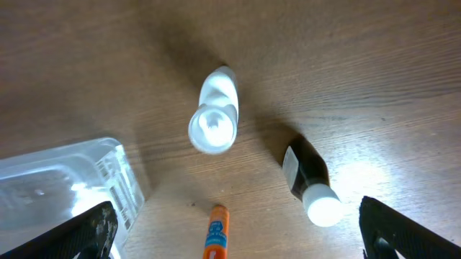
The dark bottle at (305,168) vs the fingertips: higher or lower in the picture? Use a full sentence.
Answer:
The dark bottle at (305,168) is higher in the picture.
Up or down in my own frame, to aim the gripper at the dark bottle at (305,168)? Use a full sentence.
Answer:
For pointing at the dark bottle at (305,168), the required vertical shift in gripper coordinates is down.
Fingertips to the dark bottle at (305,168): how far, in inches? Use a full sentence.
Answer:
The dark bottle at (305,168) is located 6.2 inches from the end effector's fingertips.
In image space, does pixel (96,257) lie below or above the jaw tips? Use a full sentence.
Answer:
In the picture, pixel (96,257) is below the jaw tips.
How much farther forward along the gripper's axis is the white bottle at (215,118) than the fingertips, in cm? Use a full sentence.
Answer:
The axial distance from the jaws to the white bottle at (215,118) is 6.2 centimetres.
